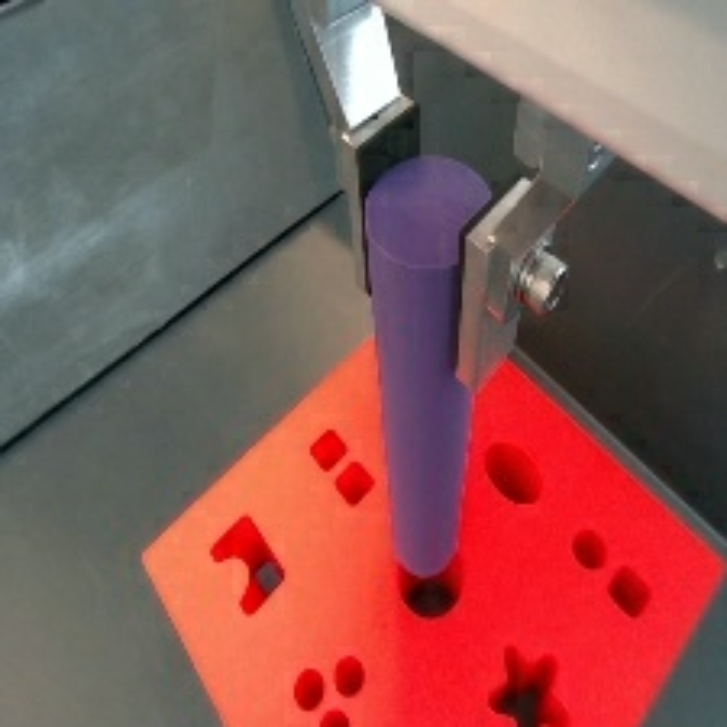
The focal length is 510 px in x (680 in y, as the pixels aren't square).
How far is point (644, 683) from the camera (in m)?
0.240
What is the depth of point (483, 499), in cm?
28.8
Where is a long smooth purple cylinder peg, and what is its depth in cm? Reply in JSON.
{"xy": [418, 218], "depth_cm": 12.4}
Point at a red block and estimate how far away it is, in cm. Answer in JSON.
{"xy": [579, 592], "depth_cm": 26.2}
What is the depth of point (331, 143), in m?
0.488
